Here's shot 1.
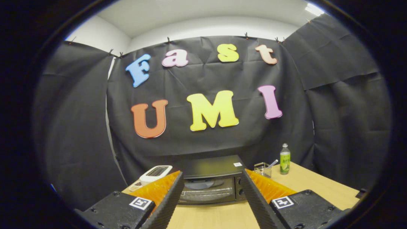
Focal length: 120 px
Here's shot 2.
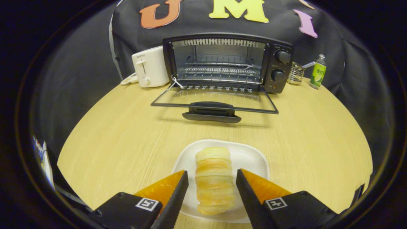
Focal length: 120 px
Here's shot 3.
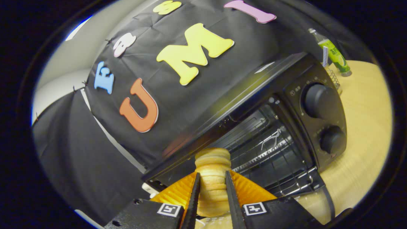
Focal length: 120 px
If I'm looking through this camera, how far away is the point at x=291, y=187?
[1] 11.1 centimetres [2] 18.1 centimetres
1
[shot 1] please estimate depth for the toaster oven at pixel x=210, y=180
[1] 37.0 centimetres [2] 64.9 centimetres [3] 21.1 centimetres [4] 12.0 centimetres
1
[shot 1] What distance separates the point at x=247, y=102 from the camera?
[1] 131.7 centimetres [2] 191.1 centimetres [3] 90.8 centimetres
3
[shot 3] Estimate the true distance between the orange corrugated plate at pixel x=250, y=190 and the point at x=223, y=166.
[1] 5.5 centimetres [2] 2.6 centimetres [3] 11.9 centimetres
1
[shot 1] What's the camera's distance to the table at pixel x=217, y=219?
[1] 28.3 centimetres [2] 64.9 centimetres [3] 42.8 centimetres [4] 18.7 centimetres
1
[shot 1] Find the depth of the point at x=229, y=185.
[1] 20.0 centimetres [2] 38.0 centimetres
2
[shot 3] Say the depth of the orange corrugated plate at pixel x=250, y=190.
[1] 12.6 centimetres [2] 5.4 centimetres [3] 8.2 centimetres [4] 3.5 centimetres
3
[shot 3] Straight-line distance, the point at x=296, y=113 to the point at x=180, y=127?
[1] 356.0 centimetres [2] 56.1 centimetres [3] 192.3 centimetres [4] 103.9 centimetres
2
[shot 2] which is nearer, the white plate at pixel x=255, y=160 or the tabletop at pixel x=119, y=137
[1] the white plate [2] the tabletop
1
